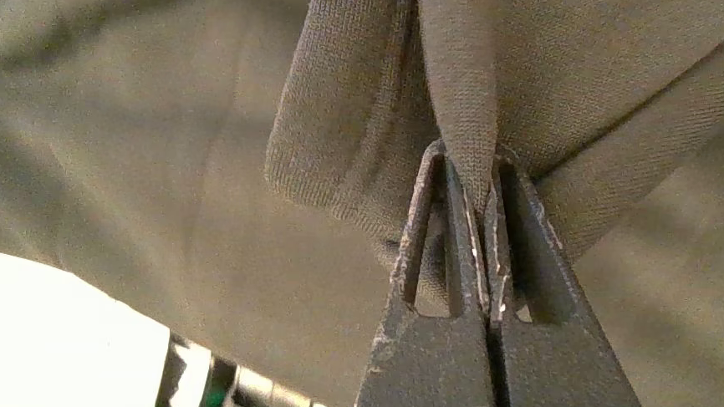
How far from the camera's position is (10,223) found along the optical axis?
0.319 m

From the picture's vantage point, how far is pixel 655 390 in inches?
8.13

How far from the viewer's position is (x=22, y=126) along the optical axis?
1.000 feet

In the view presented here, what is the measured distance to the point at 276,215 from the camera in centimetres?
25.3

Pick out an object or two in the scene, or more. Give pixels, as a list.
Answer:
- fabric (462, 37)

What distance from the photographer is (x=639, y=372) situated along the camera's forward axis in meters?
0.207

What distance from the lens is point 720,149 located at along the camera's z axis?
0.185m

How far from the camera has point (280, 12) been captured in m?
0.235

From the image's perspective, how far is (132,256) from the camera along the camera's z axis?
29.9 cm
